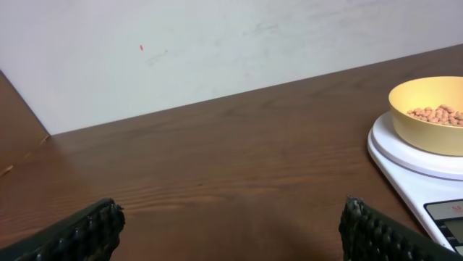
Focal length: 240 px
From the end effector fingertips to the yellow-green bowl located at x=431, y=91 it is 34.4cm.
The lateral shift required before the jaws line up with the white scale located at x=423, y=173 is 20.8cm right.
Only counting the approach direction, the white scale located at x=423, y=173 is forward of the fingertip plane by 13.7cm.
